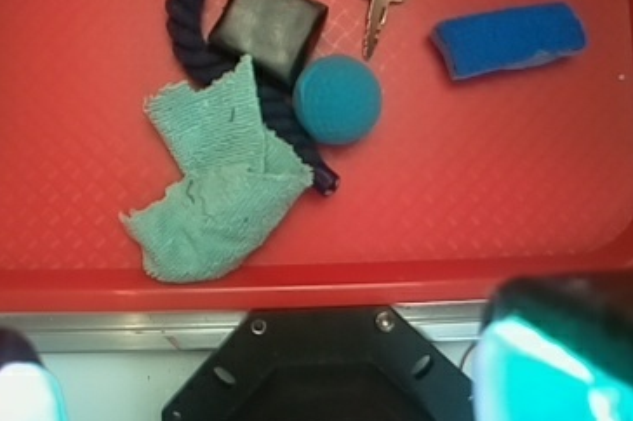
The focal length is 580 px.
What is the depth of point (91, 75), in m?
0.29
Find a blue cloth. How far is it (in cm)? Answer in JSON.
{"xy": [209, 193], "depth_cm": 26.1}
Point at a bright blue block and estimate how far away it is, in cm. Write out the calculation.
Location: (508, 37)
Edges: (440, 53), (583, 25)
Size in the image = √((583 − 440)² + (53 − 25)²) = 146 px
True size ≈ 7.4 cm
Distance = focal length × true size / size in the image = 580 × 7.4 / 146 = 29.4 cm
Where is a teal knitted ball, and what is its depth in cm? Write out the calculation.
Location: (339, 101)
Edges: (337, 56), (337, 145)
Size in the image = 145 − 56 = 89 px
True size ≈ 4.0 cm
Distance = focal length × true size / size in the image = 580 × 4.0 / 89 = 26.1 cm
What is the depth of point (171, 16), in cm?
27.9
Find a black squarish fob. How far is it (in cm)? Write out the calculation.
Location: (265, 23)
Edges: (225, 8), (311, 50)
Size in the image = √((311 − 225)² + (50 − 8)²) = 96 px
True size ≈ 4.5 cm
Distance = focal length × true size / size in the image = 580 × 4.5 / 96 = 27.2 cm
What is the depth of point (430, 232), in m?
0.29
